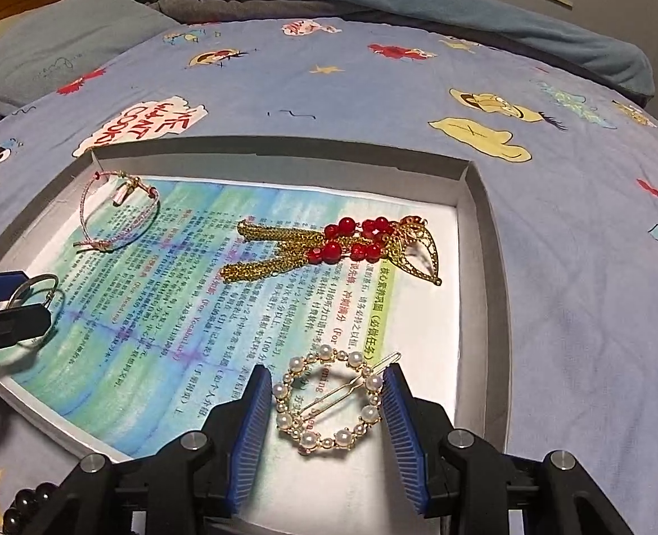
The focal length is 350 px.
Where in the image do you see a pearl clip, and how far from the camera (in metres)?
[327, 402], 0.124 metres

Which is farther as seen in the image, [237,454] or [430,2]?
[430,2]

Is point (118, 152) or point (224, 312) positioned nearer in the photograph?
point (224, 312)

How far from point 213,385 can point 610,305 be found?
21.5cm

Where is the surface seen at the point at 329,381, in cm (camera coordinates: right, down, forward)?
(0.0, 4.4, 13.0)

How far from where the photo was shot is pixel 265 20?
799 millimetres

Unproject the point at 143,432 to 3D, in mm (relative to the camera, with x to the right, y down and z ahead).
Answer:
(-75, 66, 114)

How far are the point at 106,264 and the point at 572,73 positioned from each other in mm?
1134

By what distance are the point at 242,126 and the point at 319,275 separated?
0.210 m

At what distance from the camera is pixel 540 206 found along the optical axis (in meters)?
0.216

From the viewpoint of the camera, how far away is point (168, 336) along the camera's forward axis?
0.483 feet

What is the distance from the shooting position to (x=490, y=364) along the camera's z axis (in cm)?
10.8

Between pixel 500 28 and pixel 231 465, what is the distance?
43.38 inches

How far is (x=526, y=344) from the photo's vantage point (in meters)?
0.139

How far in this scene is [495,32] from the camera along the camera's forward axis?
2.403 feet

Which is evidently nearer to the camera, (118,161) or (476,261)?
(476,261)

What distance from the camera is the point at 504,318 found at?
10.9cm

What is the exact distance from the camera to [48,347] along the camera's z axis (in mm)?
139
